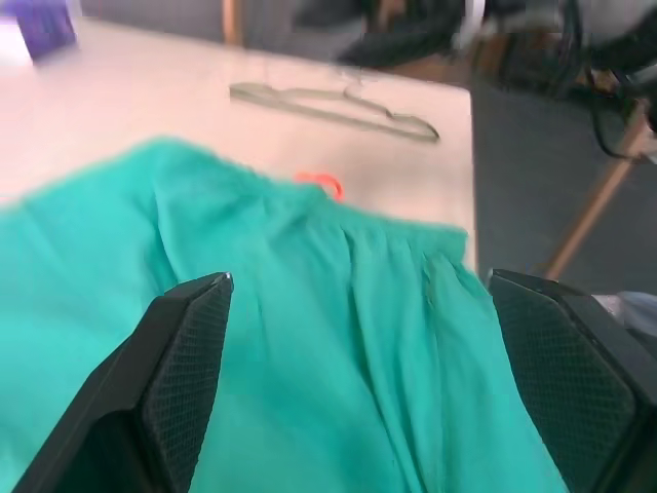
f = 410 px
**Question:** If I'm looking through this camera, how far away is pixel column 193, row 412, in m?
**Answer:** I'd say 0.075 m.

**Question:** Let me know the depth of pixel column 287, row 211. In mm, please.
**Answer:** Maybe 291 mm.

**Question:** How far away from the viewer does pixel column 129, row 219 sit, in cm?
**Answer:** Somewhere near 28.7 cm.

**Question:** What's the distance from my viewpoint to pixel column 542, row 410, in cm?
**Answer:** I'd say 8.0 cm.

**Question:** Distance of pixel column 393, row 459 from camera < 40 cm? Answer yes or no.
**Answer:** Yes

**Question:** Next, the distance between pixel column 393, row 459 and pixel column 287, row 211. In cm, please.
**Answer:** ~17.3 cm

